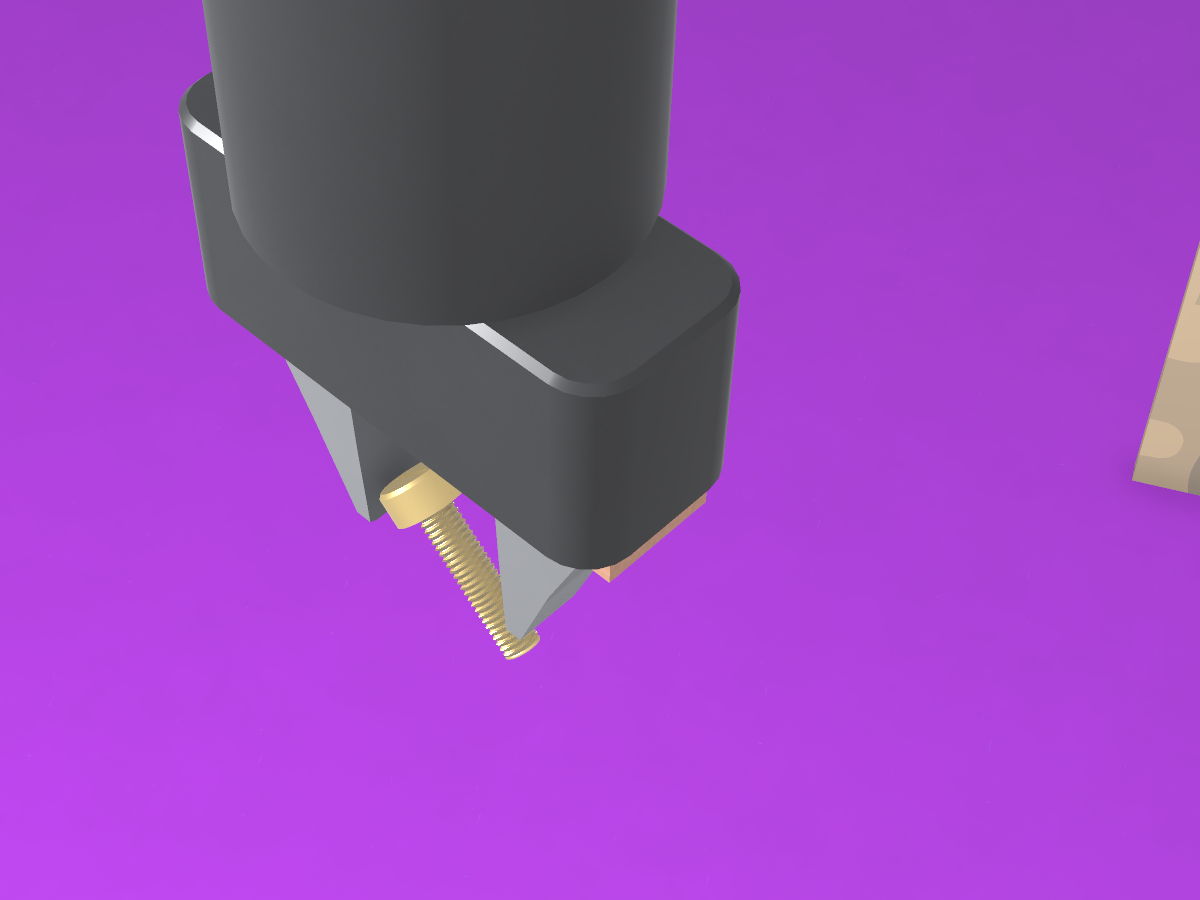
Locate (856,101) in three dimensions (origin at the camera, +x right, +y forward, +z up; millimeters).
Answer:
(266, 2216, 362)

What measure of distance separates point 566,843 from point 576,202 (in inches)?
54.02

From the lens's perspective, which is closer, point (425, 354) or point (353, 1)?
point (353, 1)

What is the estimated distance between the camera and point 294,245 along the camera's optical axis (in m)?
0.304

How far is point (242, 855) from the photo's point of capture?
1620 mm

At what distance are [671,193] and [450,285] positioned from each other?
1836 mm

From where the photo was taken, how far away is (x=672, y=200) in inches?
83.19

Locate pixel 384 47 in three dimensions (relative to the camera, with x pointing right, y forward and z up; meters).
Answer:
(-0.027, 0.269, 0.051)

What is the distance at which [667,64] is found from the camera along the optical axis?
0.301 meters

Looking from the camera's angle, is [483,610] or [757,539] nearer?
[483,610]

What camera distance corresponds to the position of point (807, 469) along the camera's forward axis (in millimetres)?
1879

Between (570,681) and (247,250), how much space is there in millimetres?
1396

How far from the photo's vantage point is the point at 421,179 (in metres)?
0.285

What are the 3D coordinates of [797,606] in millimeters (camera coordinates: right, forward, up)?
(165, 1779, -130)

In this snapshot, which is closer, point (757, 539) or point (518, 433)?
point (518, 433)

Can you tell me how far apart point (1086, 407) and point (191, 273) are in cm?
84.8

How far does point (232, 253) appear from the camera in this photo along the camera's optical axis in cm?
35.4

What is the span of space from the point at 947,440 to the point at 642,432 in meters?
1.616

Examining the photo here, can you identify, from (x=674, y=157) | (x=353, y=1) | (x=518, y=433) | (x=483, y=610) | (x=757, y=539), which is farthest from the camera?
(x=674, y=157)

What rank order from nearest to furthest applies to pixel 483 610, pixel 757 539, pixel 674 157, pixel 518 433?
pixel 518 433 → pixel 483 610 → pixel 757 539 → pixel 674 157

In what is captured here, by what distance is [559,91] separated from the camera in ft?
0.919

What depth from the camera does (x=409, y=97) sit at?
275 mm

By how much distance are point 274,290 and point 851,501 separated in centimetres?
153.1
